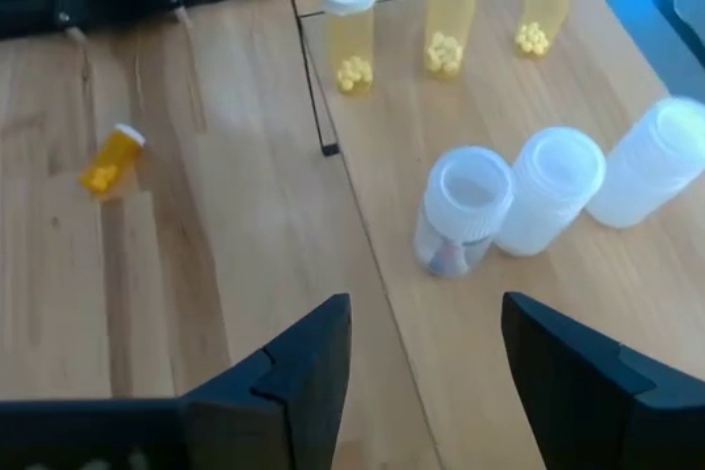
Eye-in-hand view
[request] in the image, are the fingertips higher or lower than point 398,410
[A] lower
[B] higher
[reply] [B]
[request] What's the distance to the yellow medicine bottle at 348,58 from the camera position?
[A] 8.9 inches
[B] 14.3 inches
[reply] [A]
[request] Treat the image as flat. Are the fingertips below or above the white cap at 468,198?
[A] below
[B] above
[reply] [A]
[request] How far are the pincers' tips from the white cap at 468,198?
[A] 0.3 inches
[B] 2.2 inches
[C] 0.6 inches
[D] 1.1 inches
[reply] [B]
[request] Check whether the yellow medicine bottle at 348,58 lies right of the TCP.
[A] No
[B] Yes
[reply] [A]
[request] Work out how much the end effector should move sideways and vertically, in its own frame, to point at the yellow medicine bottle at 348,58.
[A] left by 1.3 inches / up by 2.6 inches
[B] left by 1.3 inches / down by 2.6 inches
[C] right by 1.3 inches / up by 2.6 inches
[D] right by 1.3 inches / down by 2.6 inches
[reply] [A]
